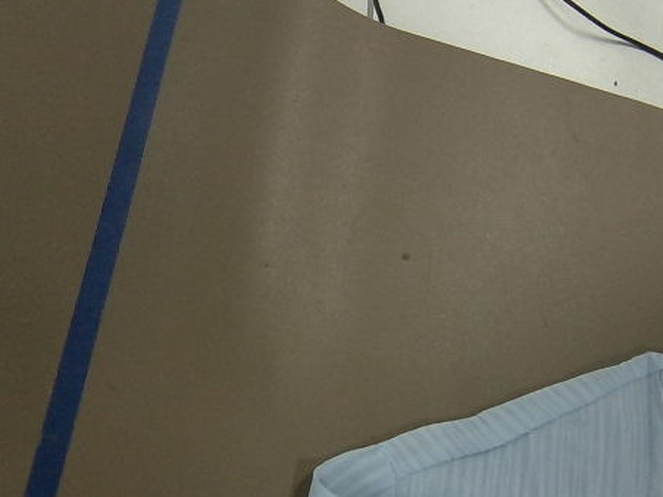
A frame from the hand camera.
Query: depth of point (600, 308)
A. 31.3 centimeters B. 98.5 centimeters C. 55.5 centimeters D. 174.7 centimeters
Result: A. 31.3 centimeters
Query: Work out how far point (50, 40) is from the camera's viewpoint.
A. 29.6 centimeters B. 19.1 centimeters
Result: A. 29.6 centimeters
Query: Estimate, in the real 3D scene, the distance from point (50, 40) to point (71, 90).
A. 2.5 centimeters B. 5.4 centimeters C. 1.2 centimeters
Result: A. 2.5 centimeters
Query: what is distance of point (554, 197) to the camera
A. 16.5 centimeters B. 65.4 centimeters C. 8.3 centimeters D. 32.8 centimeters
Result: D. 32.8 centimeters
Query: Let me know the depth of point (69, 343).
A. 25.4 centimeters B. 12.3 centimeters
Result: A. 25.4 centimeters
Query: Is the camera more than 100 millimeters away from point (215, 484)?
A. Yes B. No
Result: A. Yes
